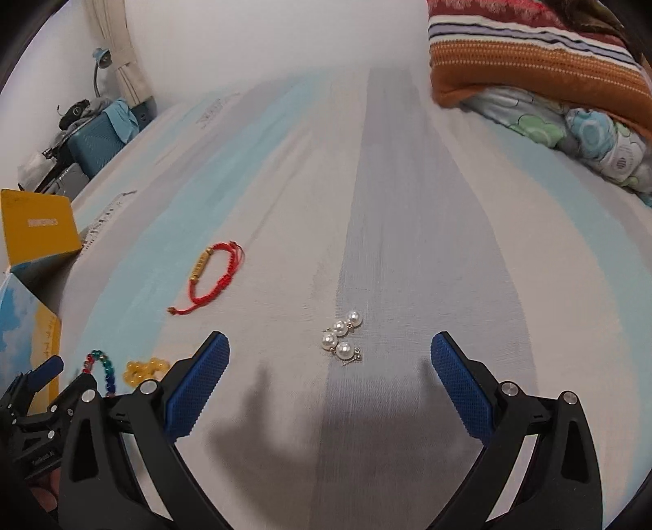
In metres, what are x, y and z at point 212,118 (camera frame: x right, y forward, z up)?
(-0.388, 0.640, 0.472)

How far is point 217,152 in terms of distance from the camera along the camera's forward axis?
44.1 cm

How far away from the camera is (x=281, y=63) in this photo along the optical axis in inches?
29.34

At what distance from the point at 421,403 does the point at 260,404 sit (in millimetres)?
100

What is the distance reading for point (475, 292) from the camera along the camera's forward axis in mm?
173

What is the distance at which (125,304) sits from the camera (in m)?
0.202

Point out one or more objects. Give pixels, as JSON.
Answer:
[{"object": "red cord bracelet", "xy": [210, 275]}]

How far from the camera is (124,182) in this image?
1.560 feet

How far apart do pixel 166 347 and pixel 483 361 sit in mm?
240

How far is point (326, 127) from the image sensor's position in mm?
437

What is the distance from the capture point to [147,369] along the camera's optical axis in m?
0.149

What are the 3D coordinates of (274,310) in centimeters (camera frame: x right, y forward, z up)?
(-4.4, 18.3, -3.3)

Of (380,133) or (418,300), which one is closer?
(418,300)

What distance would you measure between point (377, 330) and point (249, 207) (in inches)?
8.22

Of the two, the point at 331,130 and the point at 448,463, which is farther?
the point at 331,130

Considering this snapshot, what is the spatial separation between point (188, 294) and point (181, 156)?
467 mm

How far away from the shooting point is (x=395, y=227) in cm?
23.0

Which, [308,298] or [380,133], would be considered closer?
[308,298]
